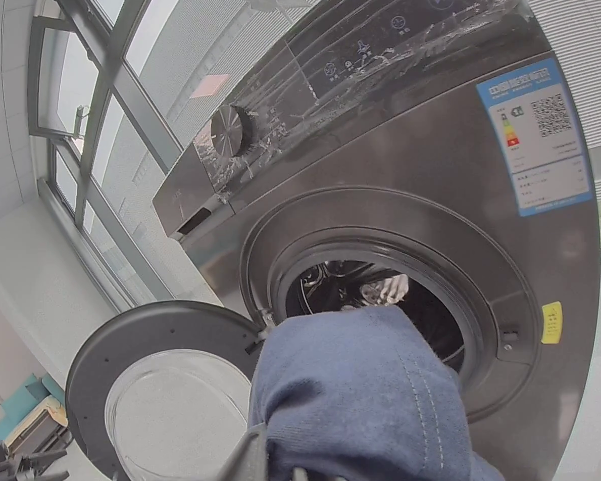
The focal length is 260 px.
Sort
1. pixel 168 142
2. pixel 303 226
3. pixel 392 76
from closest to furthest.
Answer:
pixel 392 76 → pixel 303 226 → pixel 168 142

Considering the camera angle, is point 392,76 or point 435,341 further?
point 435,341

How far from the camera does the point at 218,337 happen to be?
16.56 inches

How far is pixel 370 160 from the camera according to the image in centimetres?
24.2

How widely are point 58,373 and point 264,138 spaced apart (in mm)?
3304

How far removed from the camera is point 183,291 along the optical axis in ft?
8.093

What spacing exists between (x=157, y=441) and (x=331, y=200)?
1.627 feet

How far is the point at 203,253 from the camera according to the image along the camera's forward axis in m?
0.465

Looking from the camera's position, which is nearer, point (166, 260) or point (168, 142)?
point (168, 142)

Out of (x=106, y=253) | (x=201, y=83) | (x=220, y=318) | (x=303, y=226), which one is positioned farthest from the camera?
(x=106, y=253)

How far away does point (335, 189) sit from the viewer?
276mm

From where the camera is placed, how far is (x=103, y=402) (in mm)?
321

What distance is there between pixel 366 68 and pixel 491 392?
40.6 cm

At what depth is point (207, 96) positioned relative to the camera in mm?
1210

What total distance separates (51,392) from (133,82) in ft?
10.191

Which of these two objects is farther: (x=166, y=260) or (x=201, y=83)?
(x=166, y=260)

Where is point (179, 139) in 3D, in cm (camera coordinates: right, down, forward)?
(-69.8, -62.2, 144.6)

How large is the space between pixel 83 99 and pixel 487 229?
2715mm

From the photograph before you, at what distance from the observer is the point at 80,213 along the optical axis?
277.1cm

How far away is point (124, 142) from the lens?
5.519 feet

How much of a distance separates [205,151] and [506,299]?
39.4 centimetres

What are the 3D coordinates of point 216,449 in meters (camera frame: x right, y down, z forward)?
(-0.150, 0.383, 0.370)

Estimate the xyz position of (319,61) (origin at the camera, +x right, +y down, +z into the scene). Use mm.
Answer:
(19, -158, 214)
